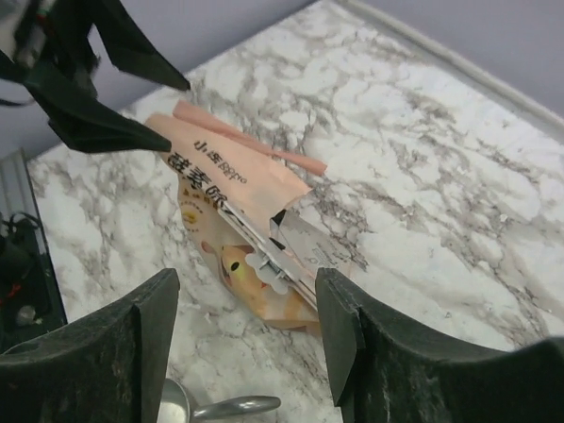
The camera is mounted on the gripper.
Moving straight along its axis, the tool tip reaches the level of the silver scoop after 0.025 metres.
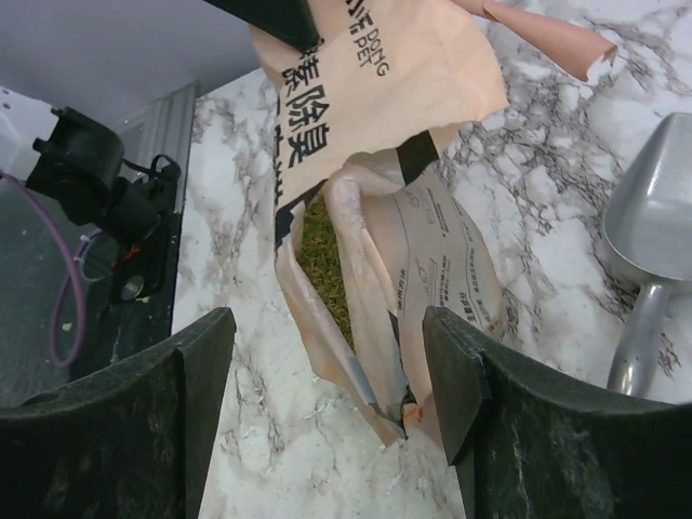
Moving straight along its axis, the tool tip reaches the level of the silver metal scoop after 0.128 metres.
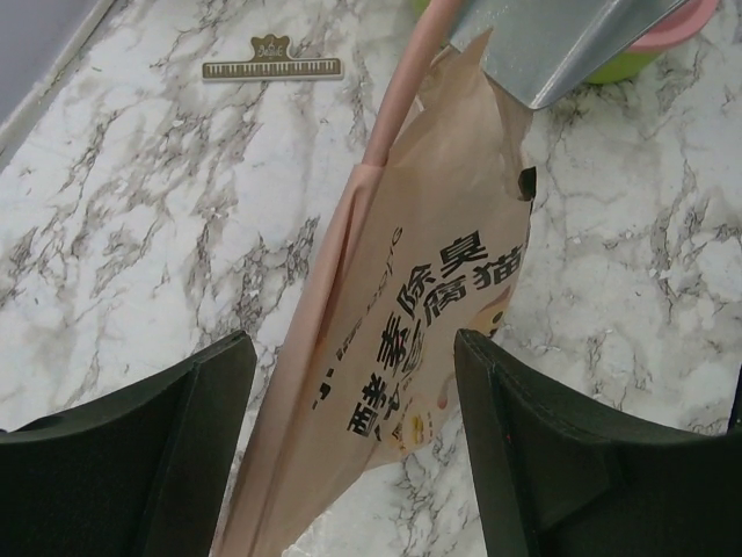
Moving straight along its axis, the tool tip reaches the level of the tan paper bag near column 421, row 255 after 0.041 metres.
